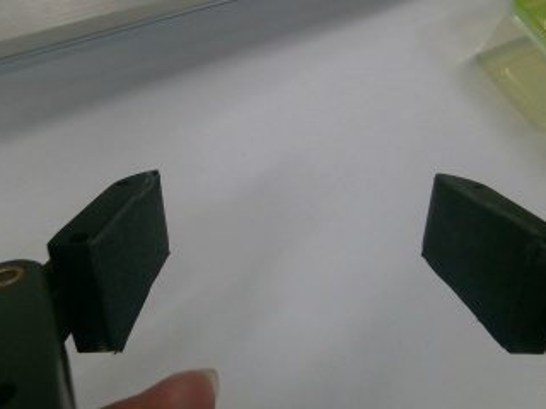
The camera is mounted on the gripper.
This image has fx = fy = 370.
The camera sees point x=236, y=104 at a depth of 21.3 cm.
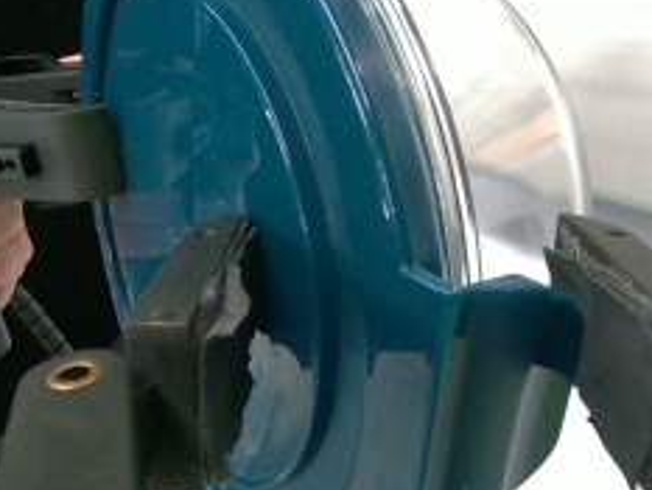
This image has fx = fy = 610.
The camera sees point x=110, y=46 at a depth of 16.6 cm.
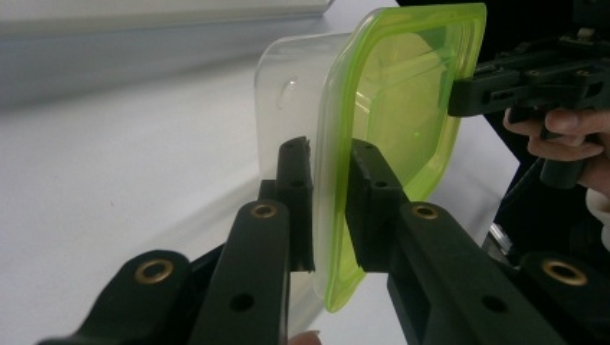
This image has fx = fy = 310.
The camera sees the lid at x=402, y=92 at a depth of 17.9 cm.
